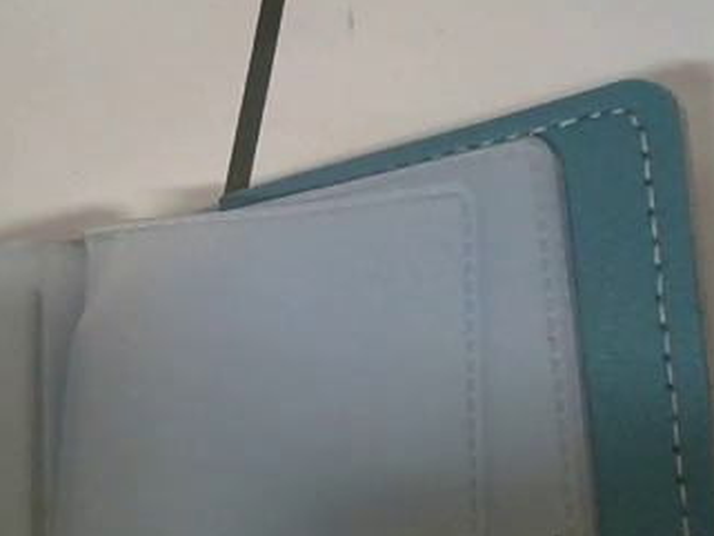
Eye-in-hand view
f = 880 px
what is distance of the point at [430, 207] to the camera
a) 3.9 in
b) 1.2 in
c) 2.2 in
a
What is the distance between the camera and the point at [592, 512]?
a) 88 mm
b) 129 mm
a
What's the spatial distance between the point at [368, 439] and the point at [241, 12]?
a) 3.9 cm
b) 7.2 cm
b
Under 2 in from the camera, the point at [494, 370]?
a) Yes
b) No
b
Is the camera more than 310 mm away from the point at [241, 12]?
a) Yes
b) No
b
